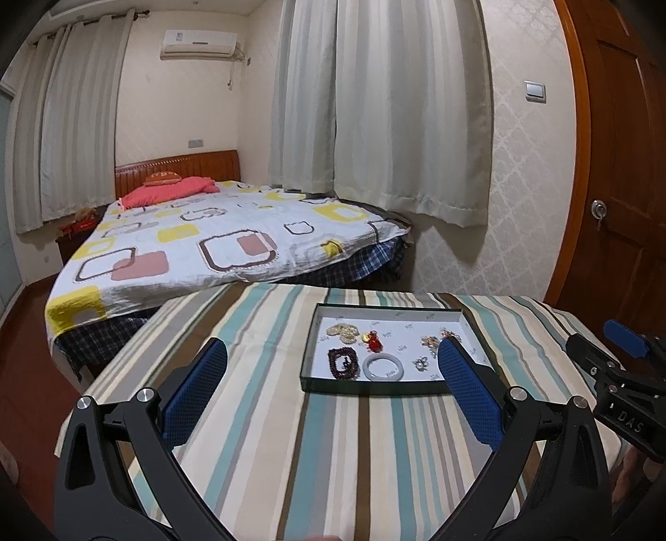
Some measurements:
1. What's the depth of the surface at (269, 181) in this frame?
1916mm
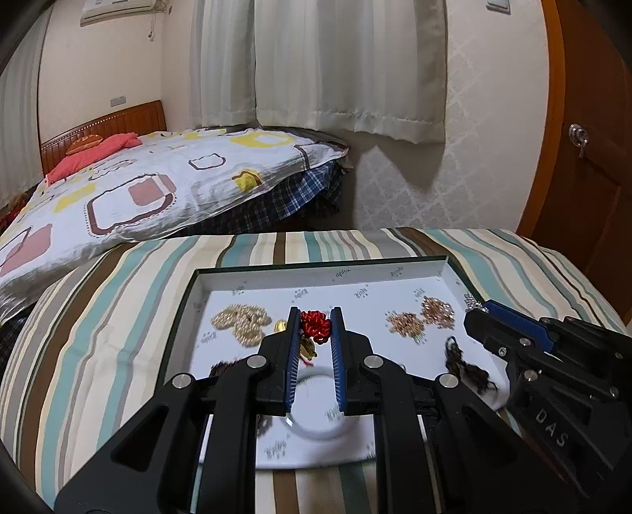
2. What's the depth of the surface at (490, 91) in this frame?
475mm
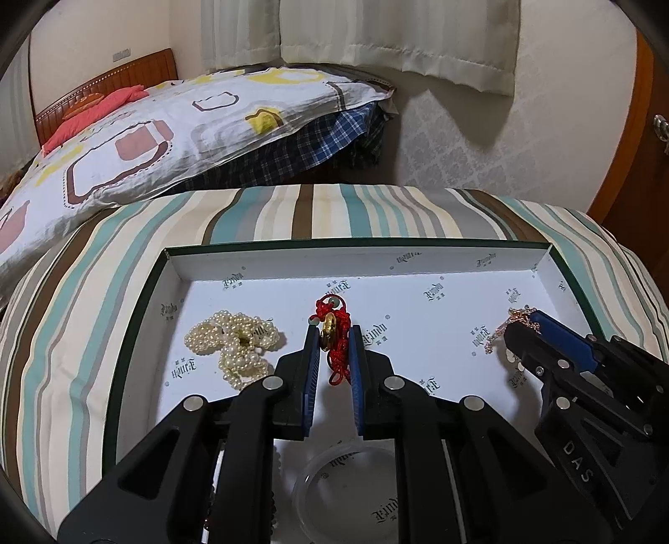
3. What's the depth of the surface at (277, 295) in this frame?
175mm
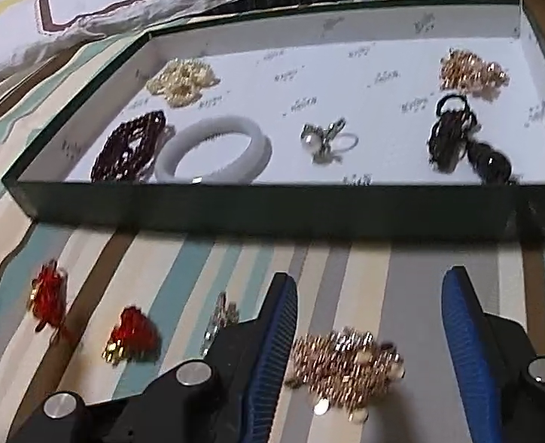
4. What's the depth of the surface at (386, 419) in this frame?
144mm
